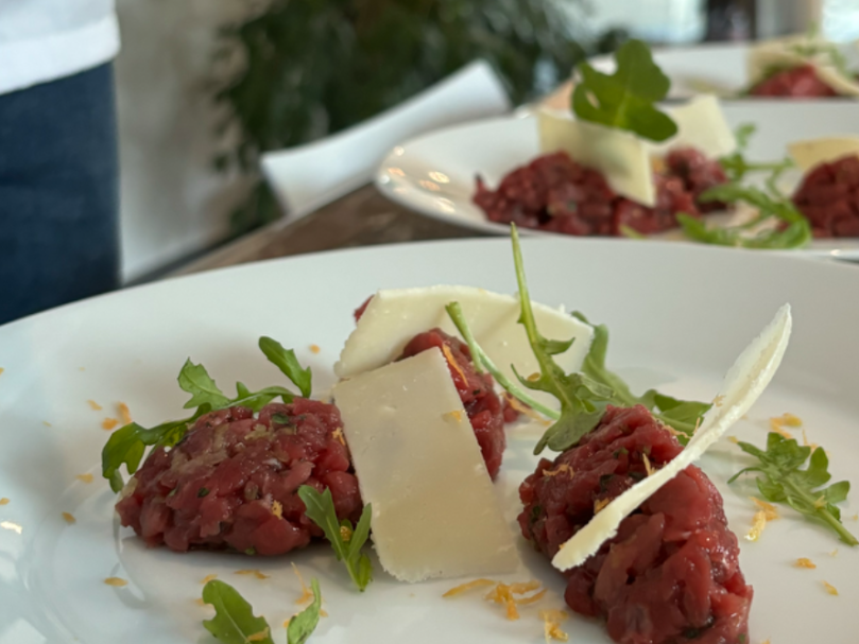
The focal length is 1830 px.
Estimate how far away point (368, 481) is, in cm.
42.9
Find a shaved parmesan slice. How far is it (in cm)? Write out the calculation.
Position in the image: (700, 441)
Edges: (564, 569), (790, 311)
Size in pixels = √((790 - 564)² + (569 - 311)²) = 343 px
True size ≈ 7.6 cm
Distance = focal length × true size / size in pixels = 1830 × 7.6 / 343 = 40.5 cm
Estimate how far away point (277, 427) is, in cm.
43.5
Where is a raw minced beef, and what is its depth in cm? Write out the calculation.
Position in the image: (596, 199)
Edges: (477, 202), (726, 179)
Size in pixels = √((726 - 477)² + (202 - 179)²) = 250 px
True size ≈ 8.6 cm
Distance = focal length × true size / size in pixels = 1830 × 8.6 / 250 = 63.0 cm
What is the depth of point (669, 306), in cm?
52.1
